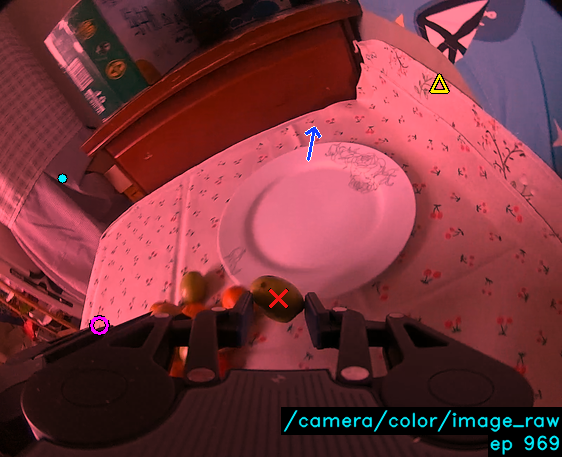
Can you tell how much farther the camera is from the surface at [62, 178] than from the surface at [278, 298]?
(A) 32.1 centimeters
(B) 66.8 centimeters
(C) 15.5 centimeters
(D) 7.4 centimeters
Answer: A
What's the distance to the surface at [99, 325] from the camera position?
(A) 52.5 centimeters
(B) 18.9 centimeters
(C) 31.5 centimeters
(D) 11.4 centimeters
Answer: C
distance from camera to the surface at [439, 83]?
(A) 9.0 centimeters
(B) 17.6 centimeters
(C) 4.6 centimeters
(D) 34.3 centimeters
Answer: B
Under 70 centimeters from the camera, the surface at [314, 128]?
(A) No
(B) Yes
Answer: B
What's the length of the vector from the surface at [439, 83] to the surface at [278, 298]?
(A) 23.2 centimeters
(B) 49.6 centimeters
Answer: A
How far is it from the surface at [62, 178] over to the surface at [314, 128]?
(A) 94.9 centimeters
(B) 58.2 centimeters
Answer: B
